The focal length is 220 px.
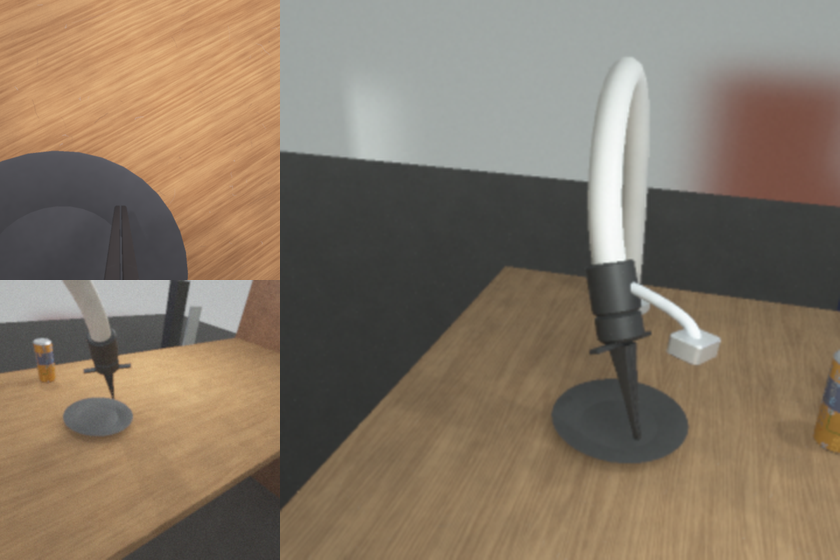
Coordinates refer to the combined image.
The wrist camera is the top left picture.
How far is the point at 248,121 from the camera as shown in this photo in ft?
0.631

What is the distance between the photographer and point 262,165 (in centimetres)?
19.7

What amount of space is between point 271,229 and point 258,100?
0.112m

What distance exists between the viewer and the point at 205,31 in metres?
0.181

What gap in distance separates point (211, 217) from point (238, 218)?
25 millimetres

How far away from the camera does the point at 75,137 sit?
156 mm

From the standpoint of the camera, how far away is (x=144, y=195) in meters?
0.156

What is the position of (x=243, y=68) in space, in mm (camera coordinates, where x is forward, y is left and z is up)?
(190, -85, 60)

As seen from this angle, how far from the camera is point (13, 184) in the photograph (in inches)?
5.30

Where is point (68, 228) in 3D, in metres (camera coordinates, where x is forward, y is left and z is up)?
(0.152, 0.052, -0.064)

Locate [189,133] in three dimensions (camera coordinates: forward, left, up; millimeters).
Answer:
(179, -39, 5)

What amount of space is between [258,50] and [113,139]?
0.474ft

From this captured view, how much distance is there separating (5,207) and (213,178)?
15.7 centimetres

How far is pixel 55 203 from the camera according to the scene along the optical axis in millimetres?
148

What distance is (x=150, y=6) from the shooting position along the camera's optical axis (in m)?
0.169

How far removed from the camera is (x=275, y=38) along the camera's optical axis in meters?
0.198
